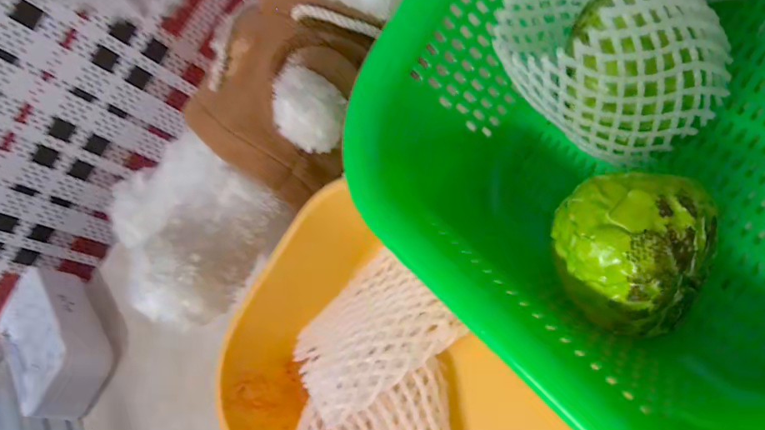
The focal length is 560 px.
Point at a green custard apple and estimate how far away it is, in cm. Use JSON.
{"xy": [637, 222], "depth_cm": 21.9}
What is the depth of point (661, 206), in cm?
21.9
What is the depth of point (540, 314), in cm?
22.1
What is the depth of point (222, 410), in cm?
32.2
